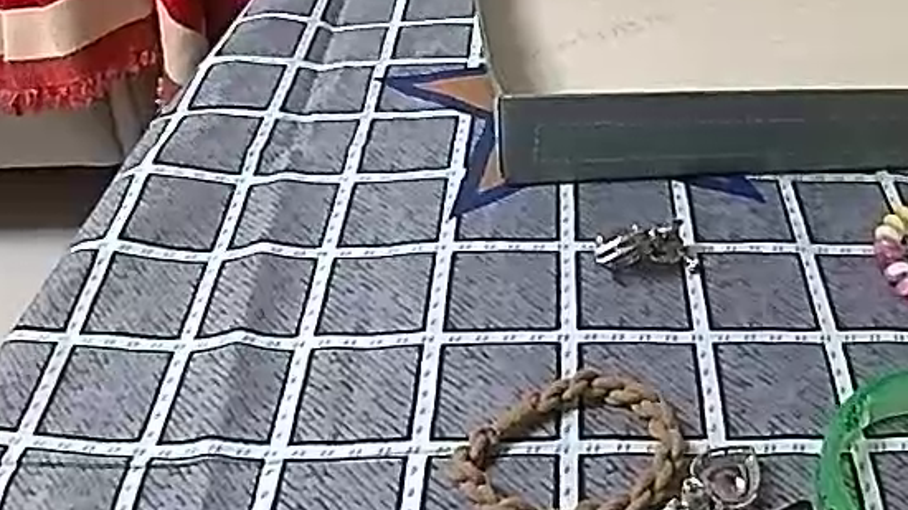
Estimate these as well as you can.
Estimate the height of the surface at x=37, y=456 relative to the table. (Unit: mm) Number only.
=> 0
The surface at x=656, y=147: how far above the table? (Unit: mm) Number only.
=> 15
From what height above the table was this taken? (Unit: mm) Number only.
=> 203
